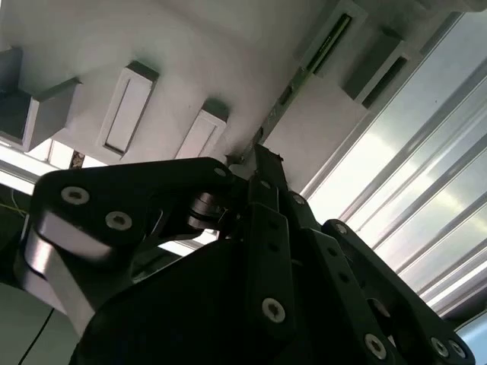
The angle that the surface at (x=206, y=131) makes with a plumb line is 87 deg.
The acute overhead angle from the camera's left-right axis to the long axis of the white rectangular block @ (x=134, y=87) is 60 deg.
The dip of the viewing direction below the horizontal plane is 56 deg.
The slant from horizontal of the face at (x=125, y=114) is 2 deg.
